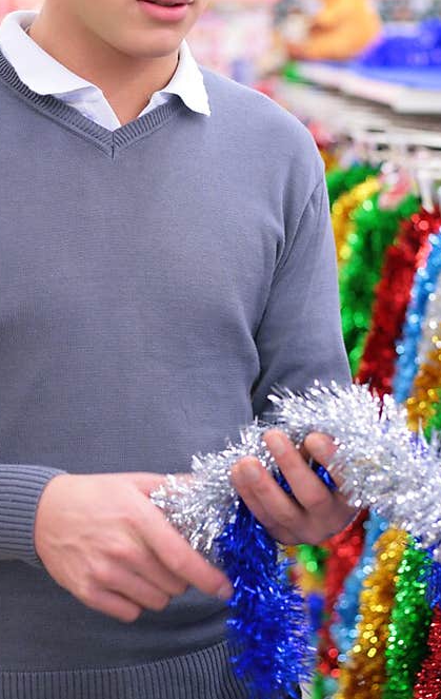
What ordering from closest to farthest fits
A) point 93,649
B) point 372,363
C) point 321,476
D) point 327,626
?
point 321,476
point 93,649
point 372,363
point 327,626

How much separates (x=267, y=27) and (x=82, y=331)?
478 inches

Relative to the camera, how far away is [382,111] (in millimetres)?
4840

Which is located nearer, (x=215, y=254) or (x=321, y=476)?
(x=321, y=476)

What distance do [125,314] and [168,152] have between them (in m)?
0.18

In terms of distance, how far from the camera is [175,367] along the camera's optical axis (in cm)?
139

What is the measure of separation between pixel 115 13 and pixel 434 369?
0.70 m

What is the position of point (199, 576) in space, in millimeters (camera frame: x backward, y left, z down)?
(-1135, 16, 173)

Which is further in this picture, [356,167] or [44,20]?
[356,167]

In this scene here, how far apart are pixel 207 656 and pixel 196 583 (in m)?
0.31

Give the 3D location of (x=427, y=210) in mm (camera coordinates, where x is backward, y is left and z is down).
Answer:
(-2216, -309, -207)

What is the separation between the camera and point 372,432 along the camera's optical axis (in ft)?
3.55

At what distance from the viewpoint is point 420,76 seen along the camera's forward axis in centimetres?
419

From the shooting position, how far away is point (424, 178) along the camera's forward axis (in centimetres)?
221

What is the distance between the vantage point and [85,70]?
4.65 ft

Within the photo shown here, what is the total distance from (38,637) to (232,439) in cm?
27

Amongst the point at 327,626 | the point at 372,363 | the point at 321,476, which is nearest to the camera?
the point at 321,476

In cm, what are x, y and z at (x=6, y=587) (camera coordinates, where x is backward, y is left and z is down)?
(-137, 20, 22)

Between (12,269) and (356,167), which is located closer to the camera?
(12,269)

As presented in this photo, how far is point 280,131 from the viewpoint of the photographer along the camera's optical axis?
1539 mm

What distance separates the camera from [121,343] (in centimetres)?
136

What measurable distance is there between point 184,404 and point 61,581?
27 cm

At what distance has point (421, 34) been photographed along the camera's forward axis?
17.5ft
